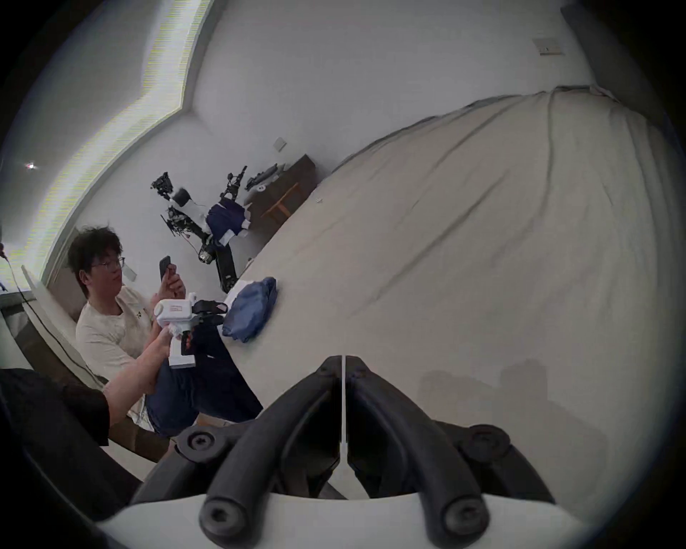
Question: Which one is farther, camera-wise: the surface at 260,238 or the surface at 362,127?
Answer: The surface at 260,238

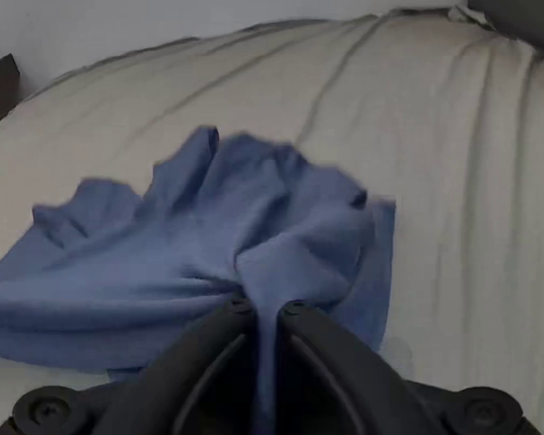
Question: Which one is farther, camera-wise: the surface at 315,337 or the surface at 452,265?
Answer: The surface at 452,265

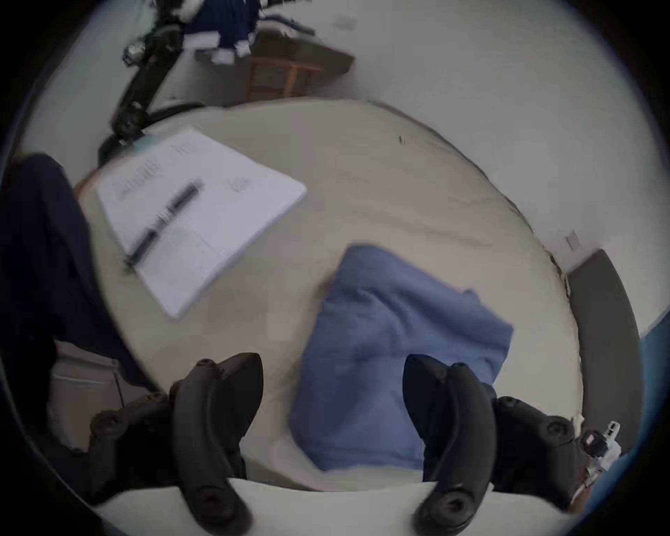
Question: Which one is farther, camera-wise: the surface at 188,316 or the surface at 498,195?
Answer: The surface at 498,195

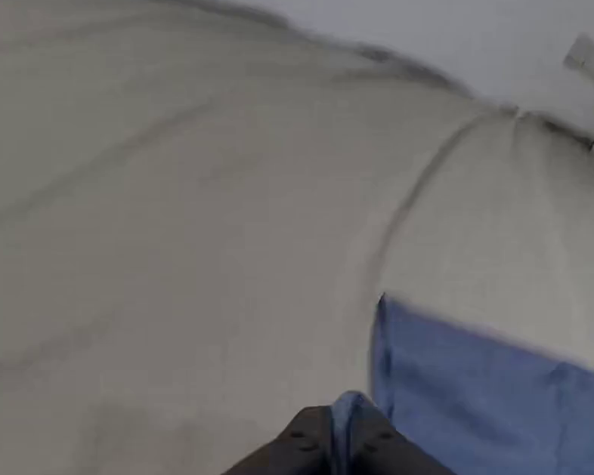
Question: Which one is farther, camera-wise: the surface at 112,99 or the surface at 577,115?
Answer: The surface at 577,115

